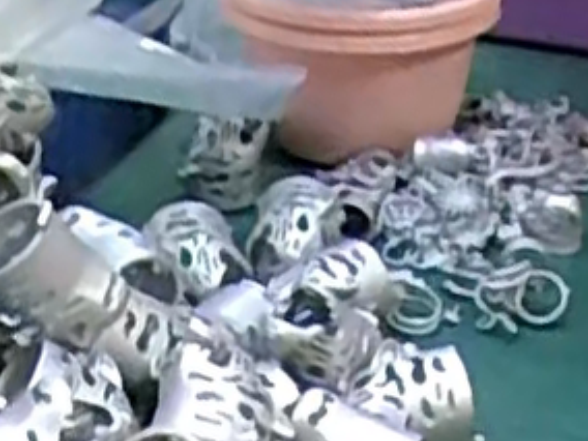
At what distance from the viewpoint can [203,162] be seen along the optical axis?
66.2 centimetres

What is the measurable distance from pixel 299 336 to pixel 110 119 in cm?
20.7

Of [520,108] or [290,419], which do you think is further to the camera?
[520,108]

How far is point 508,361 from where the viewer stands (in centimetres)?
53.3

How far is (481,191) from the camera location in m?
0.647

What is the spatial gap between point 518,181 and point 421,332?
133 millimetres

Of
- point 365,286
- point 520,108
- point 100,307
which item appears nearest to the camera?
point 100,307

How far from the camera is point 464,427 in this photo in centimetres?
46.4

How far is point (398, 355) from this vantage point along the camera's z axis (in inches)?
18.73

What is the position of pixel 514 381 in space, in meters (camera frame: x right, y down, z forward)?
(0.088, 0.065, 0.516)

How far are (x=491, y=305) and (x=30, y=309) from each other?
0.219 metres

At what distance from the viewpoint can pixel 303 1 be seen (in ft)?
2.065

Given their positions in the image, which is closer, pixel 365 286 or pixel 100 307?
pixel 100 307

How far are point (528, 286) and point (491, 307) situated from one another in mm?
22

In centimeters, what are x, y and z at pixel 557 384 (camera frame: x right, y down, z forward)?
(10.6, 6.6, 51.7)

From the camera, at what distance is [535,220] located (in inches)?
24.41

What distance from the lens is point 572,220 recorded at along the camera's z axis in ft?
2.022

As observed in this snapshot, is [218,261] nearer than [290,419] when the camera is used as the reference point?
No

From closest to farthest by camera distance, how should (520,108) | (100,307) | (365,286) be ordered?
(100,307) → (365,286) → (520,108)

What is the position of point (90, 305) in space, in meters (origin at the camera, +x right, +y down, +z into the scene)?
(-0.067, 0.028, 0.431)

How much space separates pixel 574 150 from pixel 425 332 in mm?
185

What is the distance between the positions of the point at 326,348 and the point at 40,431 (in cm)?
13.5

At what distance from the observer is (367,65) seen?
25.10 inches
